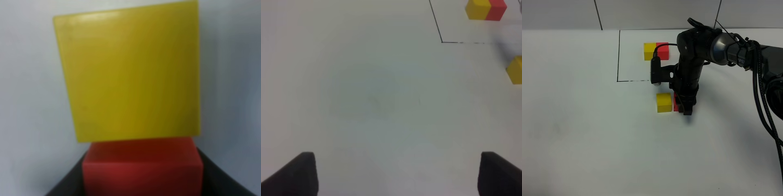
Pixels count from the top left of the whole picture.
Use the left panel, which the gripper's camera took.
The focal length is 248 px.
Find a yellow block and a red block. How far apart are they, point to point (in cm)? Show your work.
Yellow block: pixel (128, 73), depth ≈ 7.6 cm
Red block: pixel (142, 167), depth ≈ 9.4 cm
Offset in the image plane ≈ 3.4 cm
Depth offset = 9.4 − 7.6 = 1.8 cm
Distance = √(offset in the image plane² + depth offset²) = √(3.4² + 1.8²) = 3.8 cm
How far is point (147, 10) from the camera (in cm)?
7.0
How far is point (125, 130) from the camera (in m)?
0.082
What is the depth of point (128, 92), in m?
0.078
